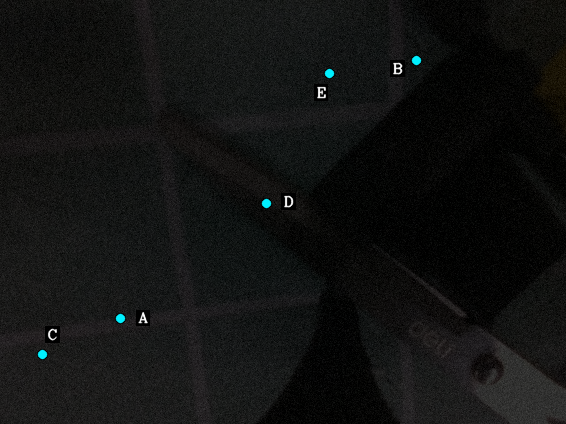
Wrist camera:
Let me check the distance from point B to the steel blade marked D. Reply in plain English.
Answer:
approx 4.2 cm
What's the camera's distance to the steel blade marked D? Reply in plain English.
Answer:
That's 10.8 cm.
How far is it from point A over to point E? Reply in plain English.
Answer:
Roughly 6.8 cm.
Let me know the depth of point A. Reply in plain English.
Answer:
Looks like 11.6 cm.
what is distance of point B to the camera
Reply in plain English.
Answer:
10.8 cm from the camera.
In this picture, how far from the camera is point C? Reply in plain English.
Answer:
Its depth is about 11.6 cm.
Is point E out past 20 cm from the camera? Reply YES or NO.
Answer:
NO
